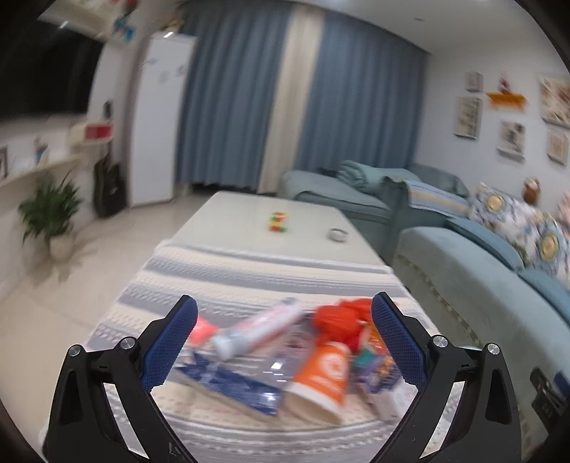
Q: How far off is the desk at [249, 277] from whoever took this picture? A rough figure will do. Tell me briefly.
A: Measured from the camera, the desk at [249, 277] is 55 centimetres away.
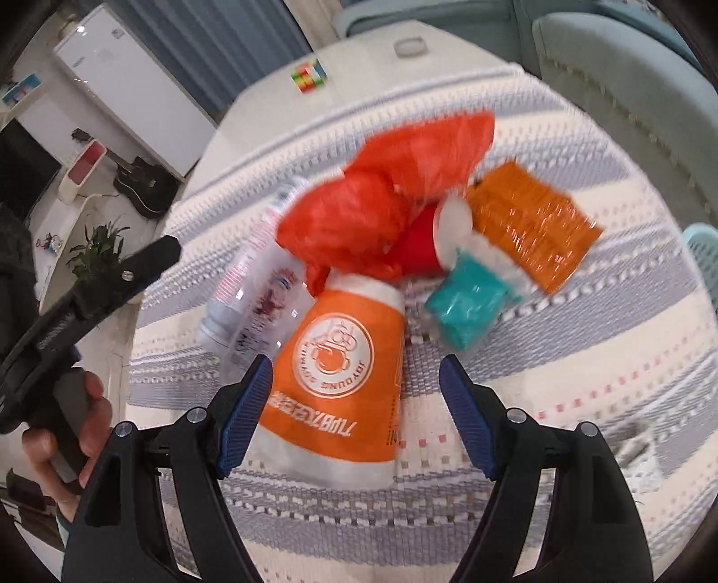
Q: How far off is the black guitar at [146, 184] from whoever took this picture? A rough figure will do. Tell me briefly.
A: Measured from the camera, the black guitar at [146, 184] is 137 centimetres away.
